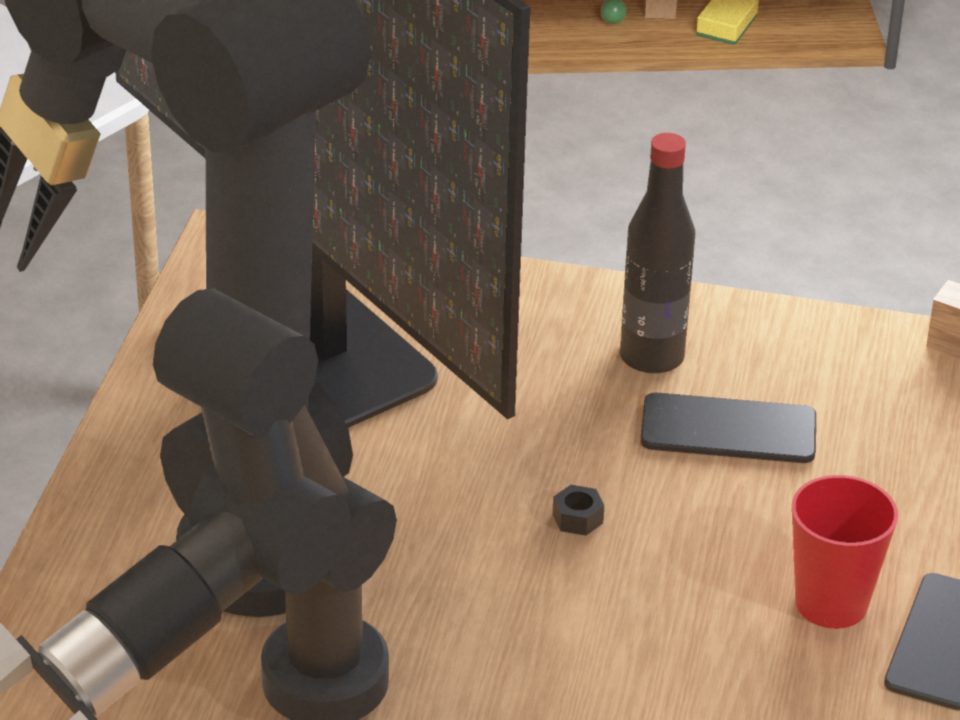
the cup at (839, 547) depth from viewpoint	6.8 ft
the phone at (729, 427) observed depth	7.6 ft
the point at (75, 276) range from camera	11.6 ft
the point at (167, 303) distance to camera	8.1 ft
